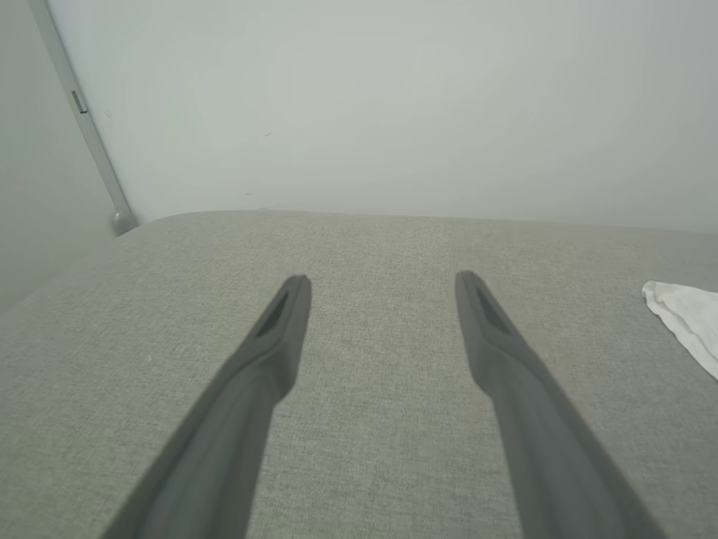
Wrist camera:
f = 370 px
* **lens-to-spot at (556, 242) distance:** 35.8 centimeters
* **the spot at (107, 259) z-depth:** 40.0 centimeters
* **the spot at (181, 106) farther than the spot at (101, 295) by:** 30.2 centimeters
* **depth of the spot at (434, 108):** 54.3 centimeters
